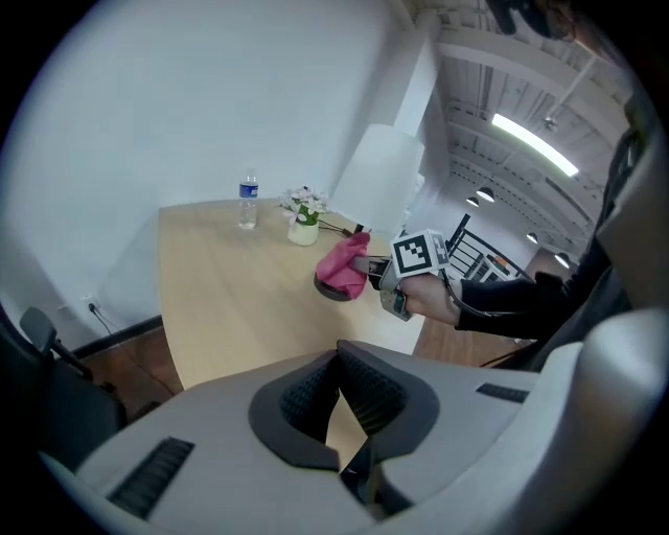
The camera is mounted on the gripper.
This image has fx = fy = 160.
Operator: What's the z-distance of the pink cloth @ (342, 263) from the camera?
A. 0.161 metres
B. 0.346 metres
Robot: B
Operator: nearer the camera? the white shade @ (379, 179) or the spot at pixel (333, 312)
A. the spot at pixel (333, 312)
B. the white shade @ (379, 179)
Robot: B
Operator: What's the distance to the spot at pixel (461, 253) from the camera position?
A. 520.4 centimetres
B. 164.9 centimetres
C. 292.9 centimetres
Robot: C
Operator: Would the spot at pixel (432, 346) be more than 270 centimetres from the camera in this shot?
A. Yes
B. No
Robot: B
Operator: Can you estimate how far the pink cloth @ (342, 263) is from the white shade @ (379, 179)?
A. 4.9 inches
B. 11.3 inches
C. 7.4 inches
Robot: C
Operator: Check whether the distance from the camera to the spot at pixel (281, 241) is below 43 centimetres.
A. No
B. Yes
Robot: A
